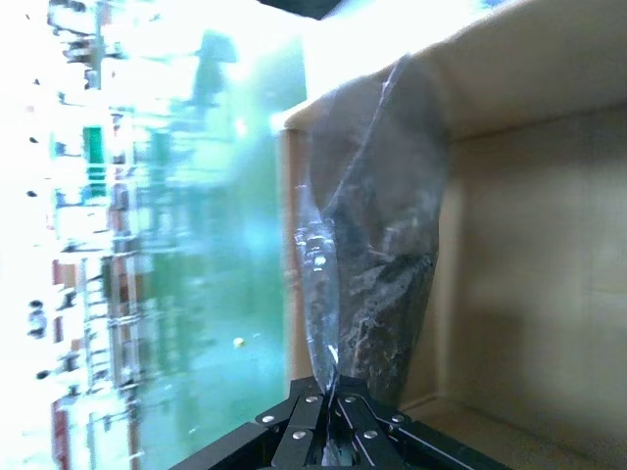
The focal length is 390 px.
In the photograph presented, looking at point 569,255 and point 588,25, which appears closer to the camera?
point 588,25

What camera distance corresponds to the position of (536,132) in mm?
274

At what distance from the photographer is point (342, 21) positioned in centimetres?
45.3

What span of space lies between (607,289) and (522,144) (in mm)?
114

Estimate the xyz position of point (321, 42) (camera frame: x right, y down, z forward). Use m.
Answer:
(0.014, -0.244, 0.489)

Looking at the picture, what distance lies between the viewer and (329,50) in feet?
1.562

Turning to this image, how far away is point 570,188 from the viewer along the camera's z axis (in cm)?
25.7

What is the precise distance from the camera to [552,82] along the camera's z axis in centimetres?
19.3

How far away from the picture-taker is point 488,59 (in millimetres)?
166

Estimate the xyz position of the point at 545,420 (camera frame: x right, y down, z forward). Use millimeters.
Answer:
(171, 137, 278)

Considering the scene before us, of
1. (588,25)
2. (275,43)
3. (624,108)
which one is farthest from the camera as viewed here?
(275,43)

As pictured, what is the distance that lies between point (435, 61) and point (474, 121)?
0.115m

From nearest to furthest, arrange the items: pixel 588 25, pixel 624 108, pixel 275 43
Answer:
pixel 588 25
pixel 624 108
pixel 275 43

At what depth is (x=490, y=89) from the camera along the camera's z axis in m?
0.203

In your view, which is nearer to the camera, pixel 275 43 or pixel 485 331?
pixel 485 331

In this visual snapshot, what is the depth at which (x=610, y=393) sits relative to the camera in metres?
0.244

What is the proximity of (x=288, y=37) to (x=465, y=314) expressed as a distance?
451 mm

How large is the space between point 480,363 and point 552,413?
0.195 ft

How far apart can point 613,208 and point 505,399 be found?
0.543ft

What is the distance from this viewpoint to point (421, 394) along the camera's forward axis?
13.71 inches

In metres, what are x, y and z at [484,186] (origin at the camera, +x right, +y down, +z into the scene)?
(0.140, -0.038, 0.310)

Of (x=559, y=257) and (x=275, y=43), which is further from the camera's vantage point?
(x=275, y=43)

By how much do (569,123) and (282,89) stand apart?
1.354 feet
